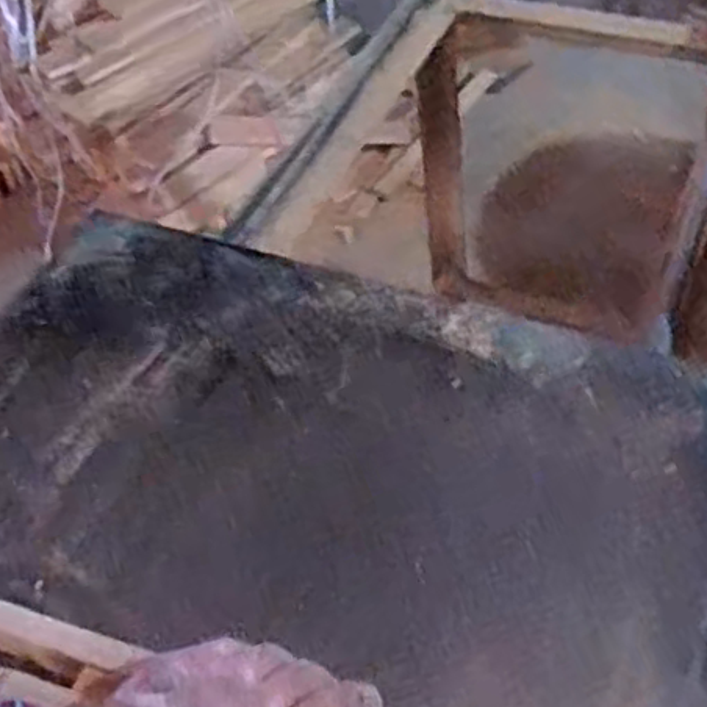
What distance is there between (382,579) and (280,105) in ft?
4.318

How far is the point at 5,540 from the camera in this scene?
642mm

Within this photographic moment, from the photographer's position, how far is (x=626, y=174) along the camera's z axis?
73.83 inches

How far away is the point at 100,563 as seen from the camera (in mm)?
629

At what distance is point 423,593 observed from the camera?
588 mm

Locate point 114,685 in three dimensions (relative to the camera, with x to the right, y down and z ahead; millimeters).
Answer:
(-124, 174, 510)

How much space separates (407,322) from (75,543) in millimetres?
277

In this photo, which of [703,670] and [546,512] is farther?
[546,512]

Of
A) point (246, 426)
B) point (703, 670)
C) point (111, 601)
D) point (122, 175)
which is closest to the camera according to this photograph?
point (703, 670)

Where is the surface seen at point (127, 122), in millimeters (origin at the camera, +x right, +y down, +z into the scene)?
(-372, -384, 1586)

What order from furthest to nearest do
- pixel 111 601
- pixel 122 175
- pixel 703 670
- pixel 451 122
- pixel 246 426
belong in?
pixel 122 175
pixel 451 122
pixel 246 426
pixel 111 601
pixel 703 670

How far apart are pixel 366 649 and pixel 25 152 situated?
1.445 meters

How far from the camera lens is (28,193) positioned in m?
1.932

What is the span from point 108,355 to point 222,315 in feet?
0.292

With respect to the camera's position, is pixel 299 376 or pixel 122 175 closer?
pixel 299 376

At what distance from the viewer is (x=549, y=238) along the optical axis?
1.923 metres

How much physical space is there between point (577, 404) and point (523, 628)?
16.8 cm

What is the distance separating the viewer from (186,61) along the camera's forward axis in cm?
159.8

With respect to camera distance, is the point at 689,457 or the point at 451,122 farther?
the point at 451,122

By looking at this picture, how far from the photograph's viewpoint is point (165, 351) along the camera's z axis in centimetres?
72.3

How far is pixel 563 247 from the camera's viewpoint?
75.84 inches

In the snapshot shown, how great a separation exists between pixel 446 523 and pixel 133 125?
1182 mm

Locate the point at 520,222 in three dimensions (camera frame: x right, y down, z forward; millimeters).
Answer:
(345, -270, 1909)
